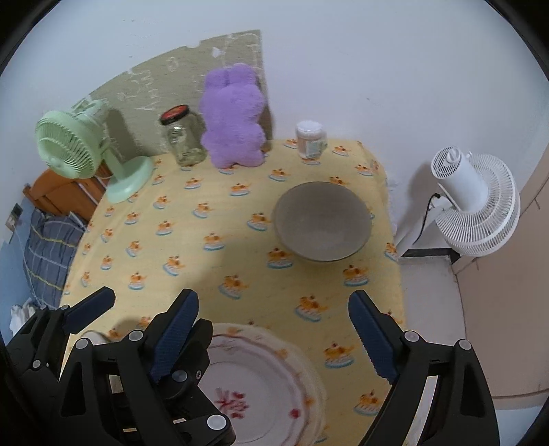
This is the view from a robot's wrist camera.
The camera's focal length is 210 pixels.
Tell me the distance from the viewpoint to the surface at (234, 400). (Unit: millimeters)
194 millimeters
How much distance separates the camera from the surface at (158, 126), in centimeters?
46 centimeters
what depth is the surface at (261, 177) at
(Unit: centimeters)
42 centimeters
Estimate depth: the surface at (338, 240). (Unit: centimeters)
28 centimeters
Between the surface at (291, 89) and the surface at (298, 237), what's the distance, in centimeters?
34 centimeters
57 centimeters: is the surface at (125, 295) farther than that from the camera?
no
